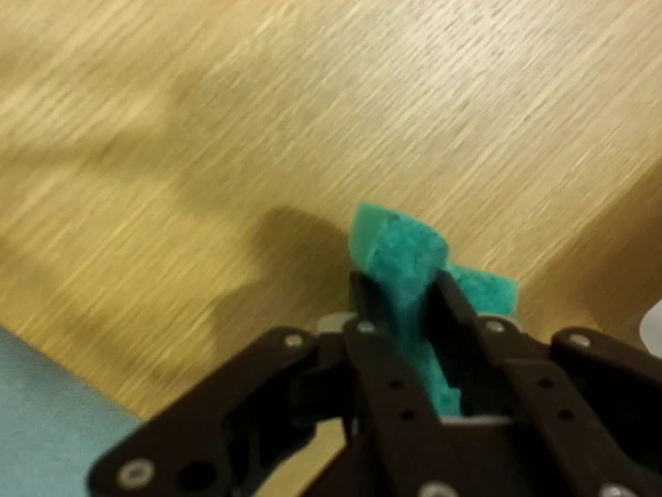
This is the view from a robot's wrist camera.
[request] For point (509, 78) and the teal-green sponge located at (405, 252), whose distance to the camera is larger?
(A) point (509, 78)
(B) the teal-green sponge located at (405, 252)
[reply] A
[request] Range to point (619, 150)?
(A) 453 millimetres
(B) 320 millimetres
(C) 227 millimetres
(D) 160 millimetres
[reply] C
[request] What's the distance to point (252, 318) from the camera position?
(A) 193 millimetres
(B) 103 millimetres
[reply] A
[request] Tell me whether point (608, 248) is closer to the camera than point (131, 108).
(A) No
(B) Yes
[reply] A
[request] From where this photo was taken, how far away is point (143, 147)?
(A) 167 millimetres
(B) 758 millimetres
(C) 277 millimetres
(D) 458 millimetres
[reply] A
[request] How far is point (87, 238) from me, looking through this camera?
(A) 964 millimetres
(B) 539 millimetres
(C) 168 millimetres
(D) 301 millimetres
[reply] C
